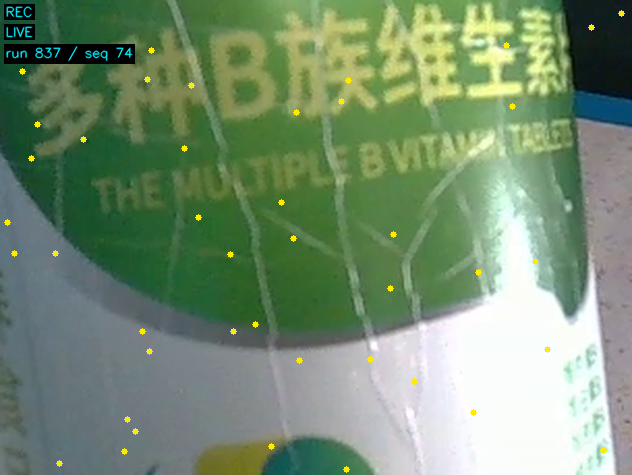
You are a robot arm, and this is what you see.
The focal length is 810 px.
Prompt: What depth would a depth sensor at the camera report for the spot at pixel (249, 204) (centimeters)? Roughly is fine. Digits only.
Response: 4

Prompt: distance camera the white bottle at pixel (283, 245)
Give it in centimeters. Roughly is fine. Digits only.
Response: 4

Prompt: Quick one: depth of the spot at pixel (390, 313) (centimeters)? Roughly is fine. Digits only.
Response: 4

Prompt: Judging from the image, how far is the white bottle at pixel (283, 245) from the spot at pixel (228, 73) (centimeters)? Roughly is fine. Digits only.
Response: 1

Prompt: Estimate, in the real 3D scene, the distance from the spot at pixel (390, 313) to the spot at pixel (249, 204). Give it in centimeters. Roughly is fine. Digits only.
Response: 1

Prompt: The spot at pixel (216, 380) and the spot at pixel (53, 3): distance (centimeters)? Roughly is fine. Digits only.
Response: 2

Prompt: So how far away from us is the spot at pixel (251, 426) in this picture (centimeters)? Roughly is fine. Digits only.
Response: 4

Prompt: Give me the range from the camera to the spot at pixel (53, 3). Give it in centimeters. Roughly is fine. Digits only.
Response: 4

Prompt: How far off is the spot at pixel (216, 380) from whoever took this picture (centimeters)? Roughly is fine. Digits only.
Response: 4

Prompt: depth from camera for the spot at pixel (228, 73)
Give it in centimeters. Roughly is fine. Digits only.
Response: 4

